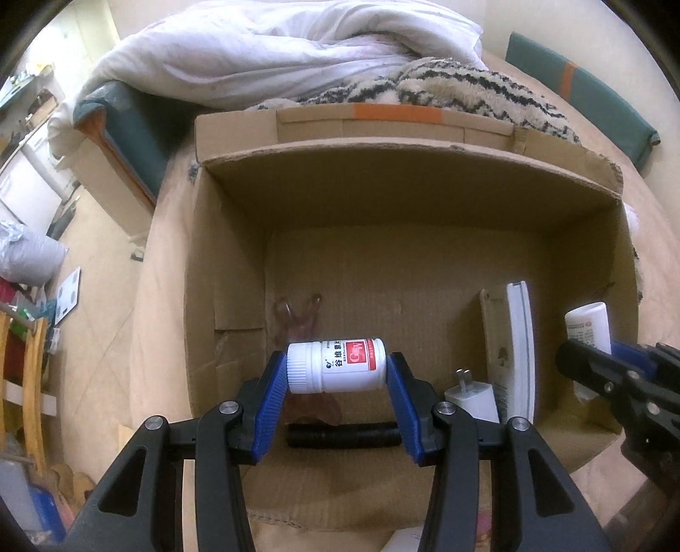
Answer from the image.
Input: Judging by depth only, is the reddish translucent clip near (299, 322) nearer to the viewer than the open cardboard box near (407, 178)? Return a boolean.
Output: false
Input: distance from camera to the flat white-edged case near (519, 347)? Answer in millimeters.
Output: about 148 mm
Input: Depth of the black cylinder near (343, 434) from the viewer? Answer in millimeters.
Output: about 175 mm
